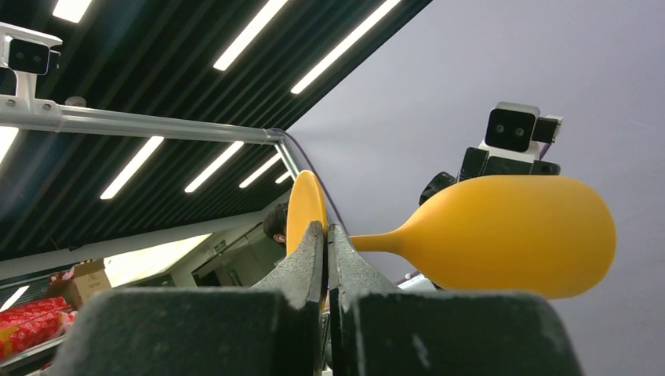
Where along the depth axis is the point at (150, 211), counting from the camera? Approx. 148.2 in
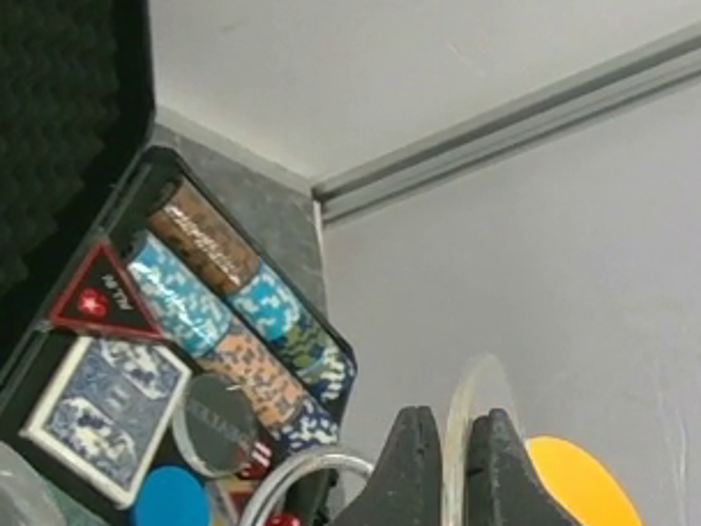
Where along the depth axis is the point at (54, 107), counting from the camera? Approx. 19.9 in
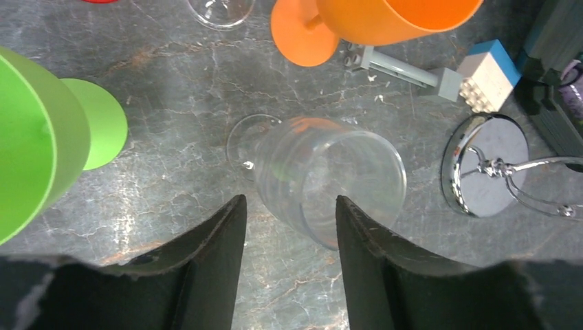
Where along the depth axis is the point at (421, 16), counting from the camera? Approx. 7.1 in
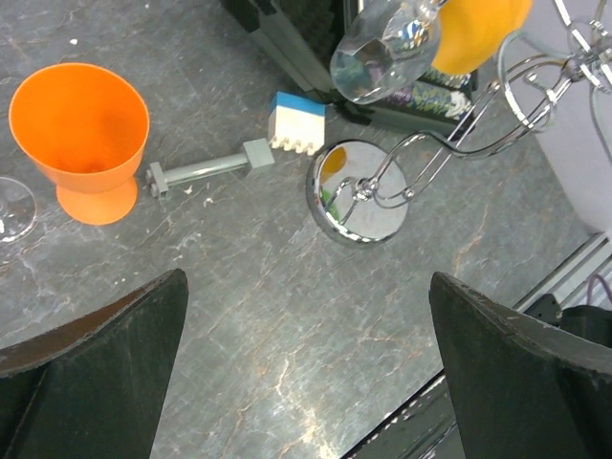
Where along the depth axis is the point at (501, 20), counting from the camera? Approx. 13.7 in
